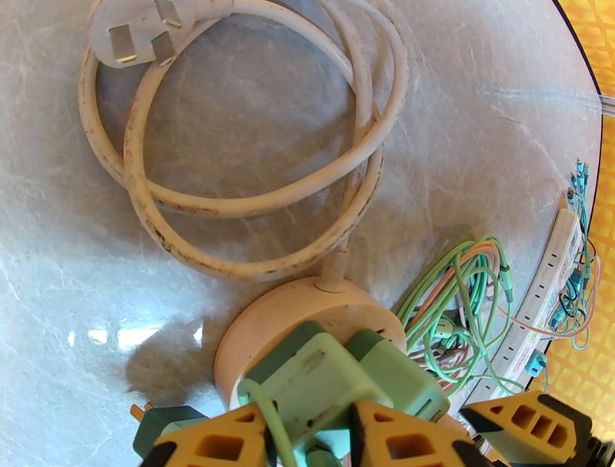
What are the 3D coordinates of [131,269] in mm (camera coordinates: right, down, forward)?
(-71, 9, 114)

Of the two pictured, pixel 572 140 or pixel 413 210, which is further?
pixel 572 140

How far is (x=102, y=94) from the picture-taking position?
0.087 meters

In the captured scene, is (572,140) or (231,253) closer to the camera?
(231,253)

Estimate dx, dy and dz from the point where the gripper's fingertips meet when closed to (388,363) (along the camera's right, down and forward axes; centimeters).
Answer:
(2.8, -0.3, 2.7)

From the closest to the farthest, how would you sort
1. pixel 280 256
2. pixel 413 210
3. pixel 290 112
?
pixel 290 112 → pixel 280 256 → pixel 413 210

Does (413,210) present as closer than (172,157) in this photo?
No

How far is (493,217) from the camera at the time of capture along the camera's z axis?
8.89 inches

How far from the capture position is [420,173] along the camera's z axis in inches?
6.72

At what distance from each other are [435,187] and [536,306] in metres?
0.258

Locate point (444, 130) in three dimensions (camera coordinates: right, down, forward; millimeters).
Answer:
(80, -69, 170)

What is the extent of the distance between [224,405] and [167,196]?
0.344 feet

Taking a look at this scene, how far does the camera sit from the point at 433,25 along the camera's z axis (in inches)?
5.61

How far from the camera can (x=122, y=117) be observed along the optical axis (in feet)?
0.310

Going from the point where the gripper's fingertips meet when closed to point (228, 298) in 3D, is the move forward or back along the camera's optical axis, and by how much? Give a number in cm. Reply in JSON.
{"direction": "forward", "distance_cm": 4.9}

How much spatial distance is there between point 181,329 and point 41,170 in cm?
9.2

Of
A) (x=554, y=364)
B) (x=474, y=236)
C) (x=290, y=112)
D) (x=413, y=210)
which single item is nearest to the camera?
(x=290, y=112)

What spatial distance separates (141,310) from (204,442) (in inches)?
2.98

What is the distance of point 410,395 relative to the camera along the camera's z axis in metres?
0.103

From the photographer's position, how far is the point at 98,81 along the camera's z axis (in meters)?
0.085

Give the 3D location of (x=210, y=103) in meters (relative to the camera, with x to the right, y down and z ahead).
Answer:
(-0.037, -0.054, 0.109)

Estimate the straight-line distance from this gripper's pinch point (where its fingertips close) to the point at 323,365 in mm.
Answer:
13

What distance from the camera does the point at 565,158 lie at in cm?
29.1

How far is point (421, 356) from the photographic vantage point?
0.724ft

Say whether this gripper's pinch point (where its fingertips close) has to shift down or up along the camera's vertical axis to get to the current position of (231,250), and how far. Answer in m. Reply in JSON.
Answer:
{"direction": "up", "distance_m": 0.047}

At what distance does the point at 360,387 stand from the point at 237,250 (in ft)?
0.253
